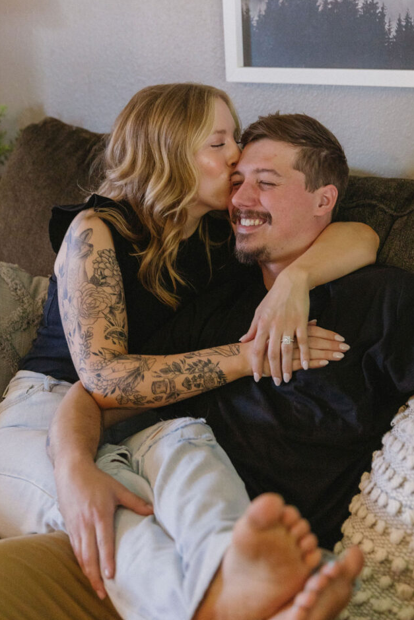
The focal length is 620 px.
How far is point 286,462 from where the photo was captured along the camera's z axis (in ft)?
4.23

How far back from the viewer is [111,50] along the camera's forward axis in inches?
89.9

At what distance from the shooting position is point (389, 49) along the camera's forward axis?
1675mm

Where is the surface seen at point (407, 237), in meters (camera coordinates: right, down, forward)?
(0.48, -0.18, 1.50)

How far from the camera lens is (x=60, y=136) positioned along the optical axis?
2141 millimetres

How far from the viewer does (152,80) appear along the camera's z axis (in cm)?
223

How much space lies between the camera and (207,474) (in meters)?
1.16

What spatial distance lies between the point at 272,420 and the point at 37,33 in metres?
1.93

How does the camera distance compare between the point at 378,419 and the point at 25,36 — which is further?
the point at 25,36

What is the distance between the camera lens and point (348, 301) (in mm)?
1383

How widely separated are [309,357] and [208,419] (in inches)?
10.8

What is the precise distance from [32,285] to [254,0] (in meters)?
1.08

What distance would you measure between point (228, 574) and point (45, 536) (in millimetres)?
446

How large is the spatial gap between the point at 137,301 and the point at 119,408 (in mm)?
271

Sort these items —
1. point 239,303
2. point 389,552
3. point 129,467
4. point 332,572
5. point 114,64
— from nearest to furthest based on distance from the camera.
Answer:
1. point 332,572
2. point 389,552
3. point 129,467
4. point 239,303
5. point 114,64

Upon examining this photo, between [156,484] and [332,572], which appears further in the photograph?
[156,484]

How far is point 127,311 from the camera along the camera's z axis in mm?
1524

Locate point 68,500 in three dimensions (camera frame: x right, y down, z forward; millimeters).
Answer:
(-267, 367, 1205)

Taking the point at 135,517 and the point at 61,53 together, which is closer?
the point at 135,517

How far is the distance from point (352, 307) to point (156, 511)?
598mm

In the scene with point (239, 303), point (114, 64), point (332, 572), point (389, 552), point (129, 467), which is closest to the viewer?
point (332, 572)

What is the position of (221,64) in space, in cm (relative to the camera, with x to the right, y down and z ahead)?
(5, -82, 205)

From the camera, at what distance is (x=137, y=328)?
1.54 m
